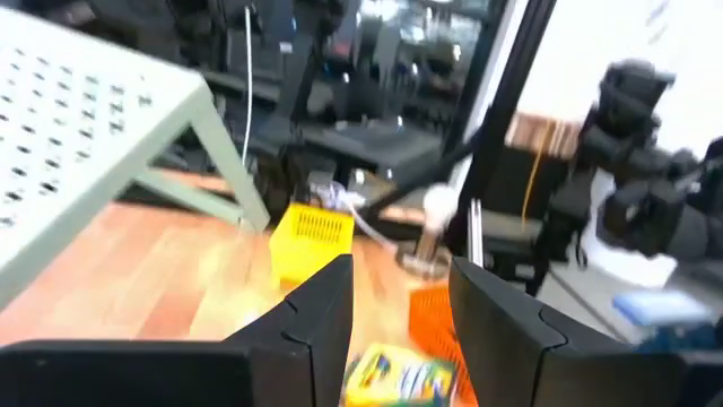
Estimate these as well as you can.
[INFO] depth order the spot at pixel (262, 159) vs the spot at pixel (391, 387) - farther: spot at pixel (262, 159)
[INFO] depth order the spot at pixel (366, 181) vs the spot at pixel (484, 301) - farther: spot at pixel (366, 181)
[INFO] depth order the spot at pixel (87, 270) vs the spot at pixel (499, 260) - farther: spot at pixel (499, 260)
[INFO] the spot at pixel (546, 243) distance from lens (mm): 792
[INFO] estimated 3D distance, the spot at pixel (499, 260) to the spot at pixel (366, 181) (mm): 442
